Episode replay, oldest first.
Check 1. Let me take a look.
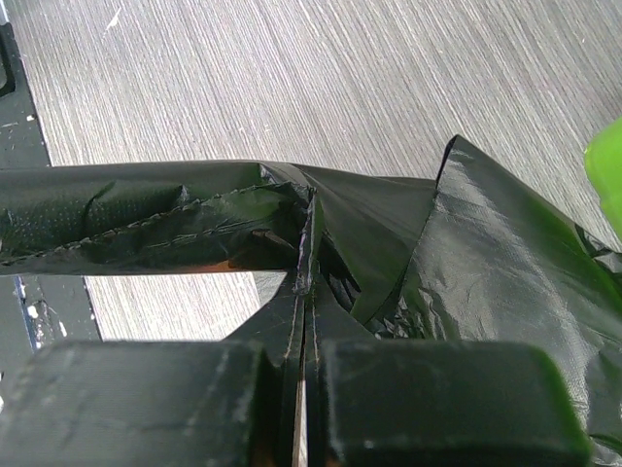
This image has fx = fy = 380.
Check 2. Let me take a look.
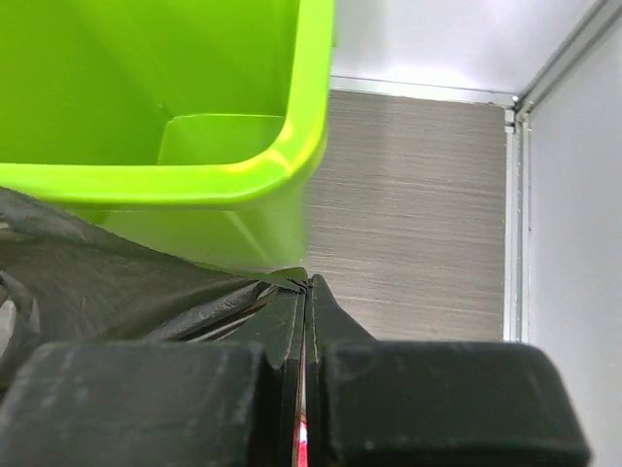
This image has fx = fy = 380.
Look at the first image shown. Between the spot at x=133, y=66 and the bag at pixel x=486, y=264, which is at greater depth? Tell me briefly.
Farther: the spot at x=133, y=66

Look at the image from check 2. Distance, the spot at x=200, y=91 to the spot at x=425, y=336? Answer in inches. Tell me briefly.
I'd say 18 inches.

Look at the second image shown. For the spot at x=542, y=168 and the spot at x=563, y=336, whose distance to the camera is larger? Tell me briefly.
The spot at x=542, y=168 is more distant.

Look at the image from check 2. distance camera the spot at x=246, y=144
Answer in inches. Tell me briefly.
Estimated at 23 inches.

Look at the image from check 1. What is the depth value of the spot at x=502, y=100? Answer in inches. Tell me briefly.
Around 11 inches.

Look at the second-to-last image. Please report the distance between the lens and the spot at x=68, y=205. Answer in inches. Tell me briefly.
Somewhere near 4 inches.

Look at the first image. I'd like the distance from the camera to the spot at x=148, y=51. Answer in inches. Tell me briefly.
13 inches from the camera.

